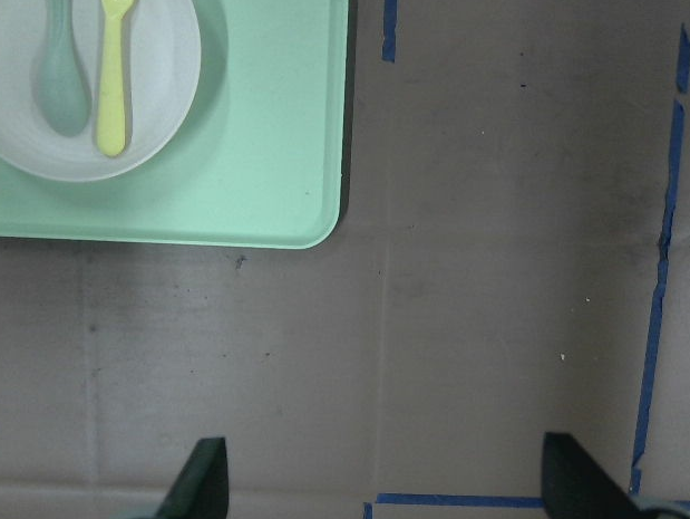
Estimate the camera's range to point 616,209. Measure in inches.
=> 16.9 inches
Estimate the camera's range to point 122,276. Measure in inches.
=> 17.0 inches
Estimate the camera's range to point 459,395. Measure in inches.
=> 17.7 inches
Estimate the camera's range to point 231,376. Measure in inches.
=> 17.5 inches
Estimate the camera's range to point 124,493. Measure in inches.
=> 18.1 inches
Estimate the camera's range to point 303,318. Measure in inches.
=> 17.3 inches
